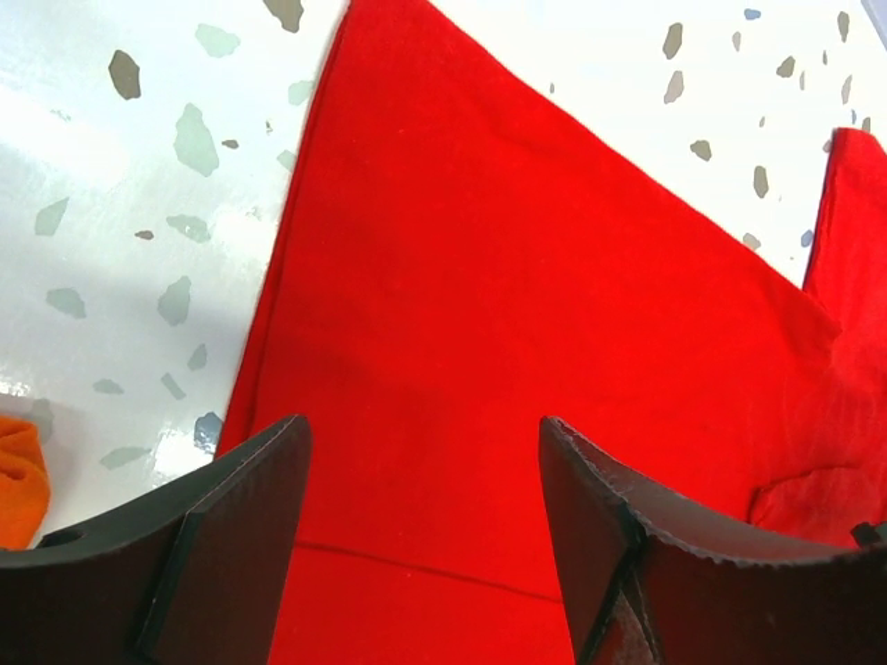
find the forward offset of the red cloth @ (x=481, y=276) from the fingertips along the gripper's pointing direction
It's 10.1 centimetres.
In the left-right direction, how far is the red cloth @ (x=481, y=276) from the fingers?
2.2 centimetres to the right to line up with the red cloth @ (x=481, y=276).
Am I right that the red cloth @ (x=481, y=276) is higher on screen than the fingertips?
Yes.
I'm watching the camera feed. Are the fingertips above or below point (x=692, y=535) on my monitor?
In the picture, the fingertips are above point (x=692, y=535).
